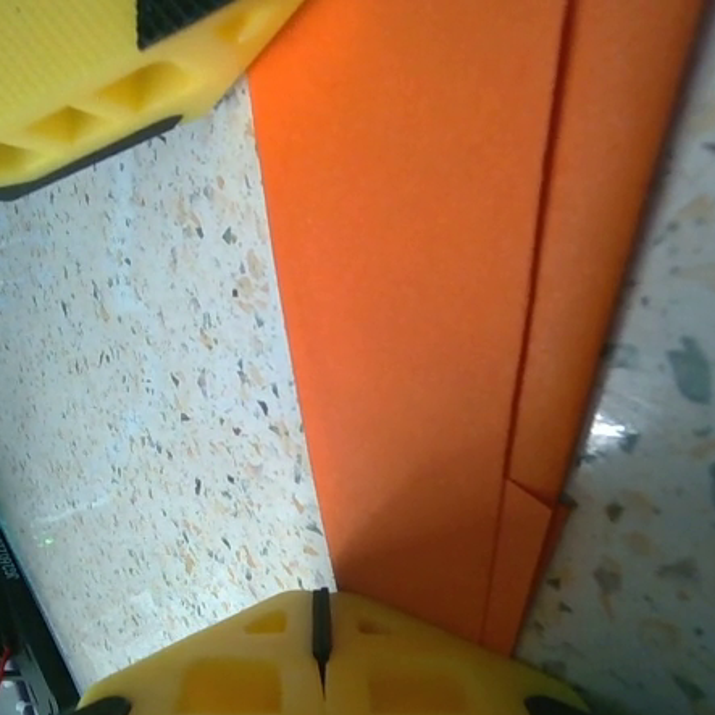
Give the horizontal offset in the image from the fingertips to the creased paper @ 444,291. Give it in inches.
0.4 inches right
